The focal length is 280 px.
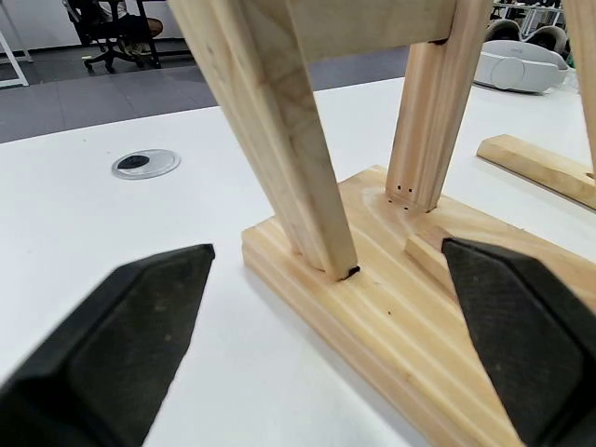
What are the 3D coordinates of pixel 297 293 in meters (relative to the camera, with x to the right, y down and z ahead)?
(-0.010, 0.031, 0.154)

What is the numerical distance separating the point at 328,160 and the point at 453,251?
57 mm

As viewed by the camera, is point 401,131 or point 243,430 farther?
point 401,131

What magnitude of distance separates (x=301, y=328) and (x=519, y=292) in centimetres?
11.8

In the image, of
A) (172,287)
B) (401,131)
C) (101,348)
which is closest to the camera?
(101,348)

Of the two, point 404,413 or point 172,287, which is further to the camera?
point 404,413

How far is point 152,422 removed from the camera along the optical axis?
0.209 feet

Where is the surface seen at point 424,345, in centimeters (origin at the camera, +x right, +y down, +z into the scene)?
(5.0, 4.9, 12.9)

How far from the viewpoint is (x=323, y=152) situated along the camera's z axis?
10.9 centimetres

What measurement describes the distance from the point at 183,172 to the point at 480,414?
0.949 ft

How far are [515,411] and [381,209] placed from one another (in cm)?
15.8

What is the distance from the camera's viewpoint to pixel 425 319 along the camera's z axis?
0.455ft

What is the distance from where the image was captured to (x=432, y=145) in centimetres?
18.0

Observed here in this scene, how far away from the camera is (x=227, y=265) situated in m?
0.191

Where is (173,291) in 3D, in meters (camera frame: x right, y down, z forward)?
(-0.037, 0.014, 0.074)

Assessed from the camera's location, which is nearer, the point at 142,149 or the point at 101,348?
the point at 101,348

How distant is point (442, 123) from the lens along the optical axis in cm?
17.0

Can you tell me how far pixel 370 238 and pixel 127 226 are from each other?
18.4 centimetres

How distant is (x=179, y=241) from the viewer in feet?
0.679

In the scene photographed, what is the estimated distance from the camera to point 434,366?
121mm

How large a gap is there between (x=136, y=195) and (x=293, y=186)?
0.202 meters

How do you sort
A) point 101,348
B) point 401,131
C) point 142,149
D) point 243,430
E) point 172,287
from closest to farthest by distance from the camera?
point 101,348, point 172,287, point 243,430, point 401,131, point 142,149

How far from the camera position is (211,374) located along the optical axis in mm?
138
